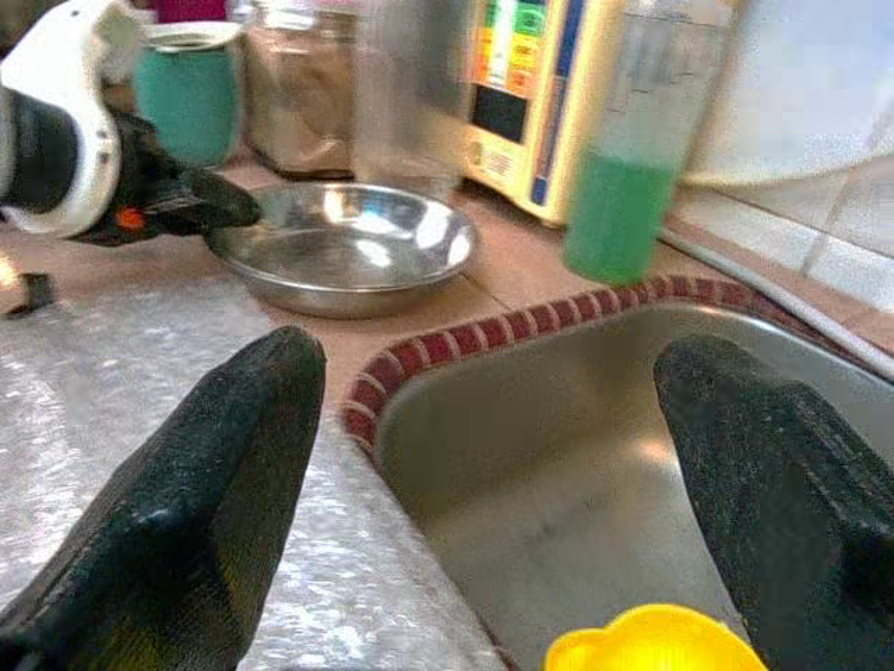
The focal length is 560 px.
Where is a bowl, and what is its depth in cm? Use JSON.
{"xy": [342, 250], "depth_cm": 36.3}
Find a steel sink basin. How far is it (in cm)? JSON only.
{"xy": [541, 464], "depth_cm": 39.8}
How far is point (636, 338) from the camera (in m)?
0.39
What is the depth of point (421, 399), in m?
0.29
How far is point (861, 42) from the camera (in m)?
0.38
